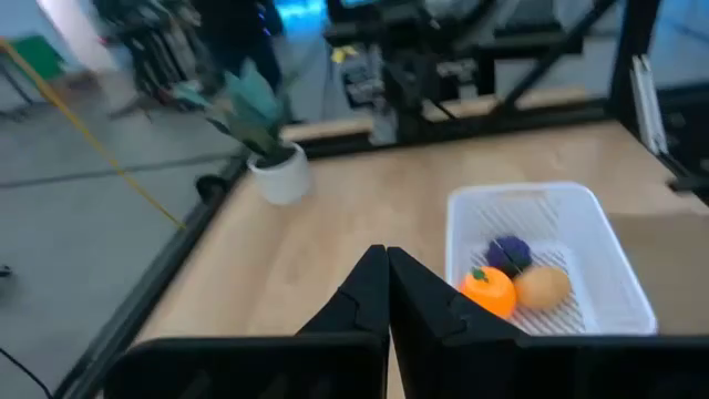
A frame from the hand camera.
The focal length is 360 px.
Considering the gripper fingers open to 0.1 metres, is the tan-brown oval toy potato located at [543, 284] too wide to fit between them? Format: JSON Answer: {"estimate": false}
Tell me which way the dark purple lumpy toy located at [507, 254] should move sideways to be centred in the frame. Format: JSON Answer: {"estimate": "left"}
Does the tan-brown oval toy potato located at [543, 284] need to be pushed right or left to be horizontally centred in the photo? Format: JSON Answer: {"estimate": "left"}
